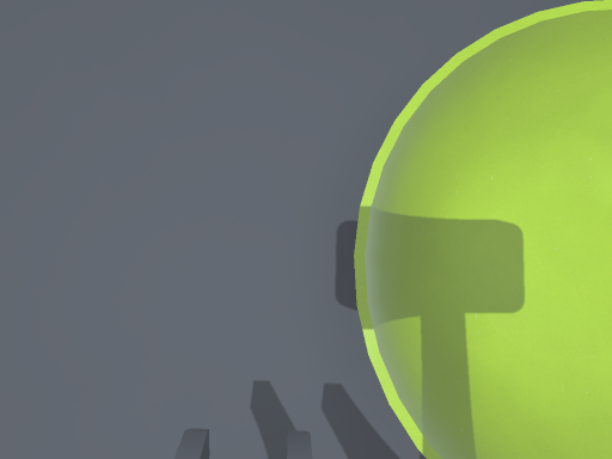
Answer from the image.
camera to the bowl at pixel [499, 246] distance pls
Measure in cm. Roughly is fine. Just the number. 17
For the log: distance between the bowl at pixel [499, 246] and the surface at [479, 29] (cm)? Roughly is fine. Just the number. 9
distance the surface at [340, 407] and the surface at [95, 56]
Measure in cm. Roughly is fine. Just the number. 17
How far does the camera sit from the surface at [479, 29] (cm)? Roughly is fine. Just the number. 19
